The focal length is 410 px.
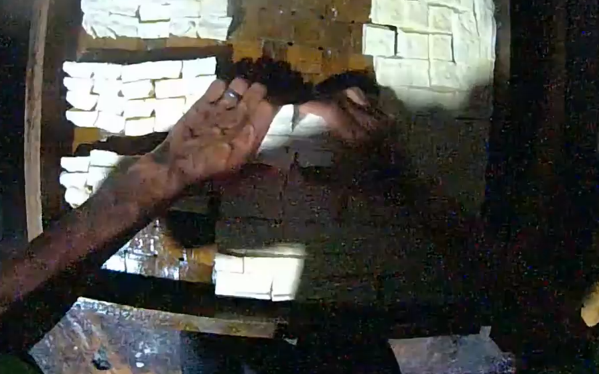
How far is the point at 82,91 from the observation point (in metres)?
0.410

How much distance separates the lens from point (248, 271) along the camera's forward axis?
48.9cm

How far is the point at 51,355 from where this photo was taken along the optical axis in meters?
1.367

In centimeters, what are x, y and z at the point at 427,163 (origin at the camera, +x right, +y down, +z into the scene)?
(15.1, -2.5, 46.5)

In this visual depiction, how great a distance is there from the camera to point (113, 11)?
398 millimetres

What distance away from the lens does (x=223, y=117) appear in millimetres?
402

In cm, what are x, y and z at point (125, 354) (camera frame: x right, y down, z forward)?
(-64.6, 67.0, 138.7)

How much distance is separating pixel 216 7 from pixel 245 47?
5.9cm

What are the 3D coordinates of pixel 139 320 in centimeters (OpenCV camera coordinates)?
(-56.5, 50.0, 134.8)

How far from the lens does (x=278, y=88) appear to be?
47.1cm

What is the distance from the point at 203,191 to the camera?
453mm

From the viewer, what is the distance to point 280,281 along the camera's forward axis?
0.495 meters

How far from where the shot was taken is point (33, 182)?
40.8 centimetres
